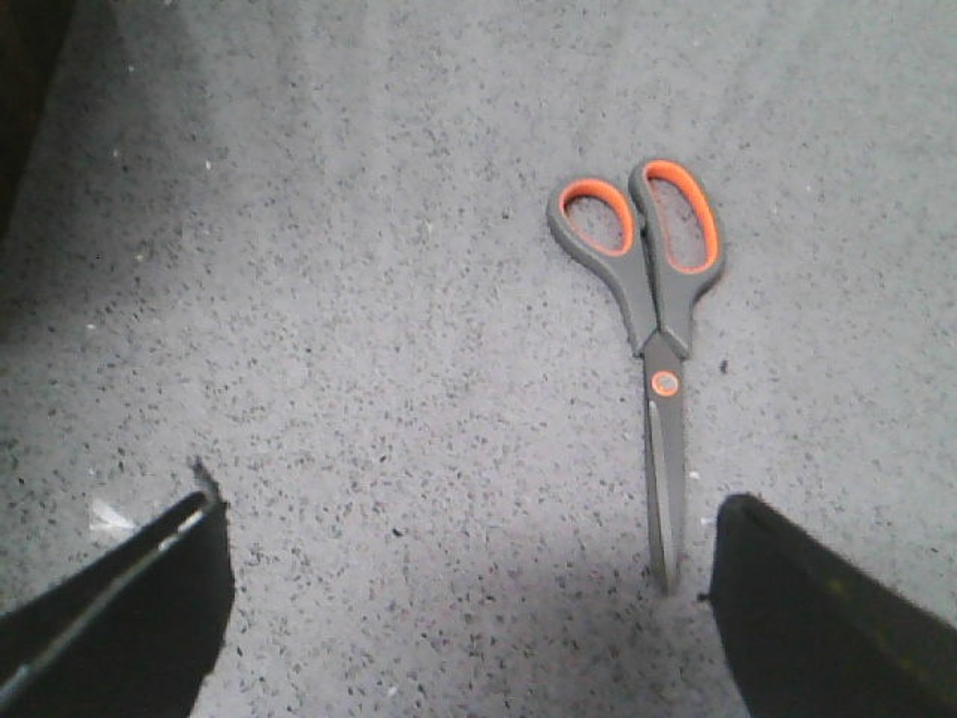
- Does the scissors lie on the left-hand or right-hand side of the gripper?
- right
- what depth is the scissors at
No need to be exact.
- around 315 mm
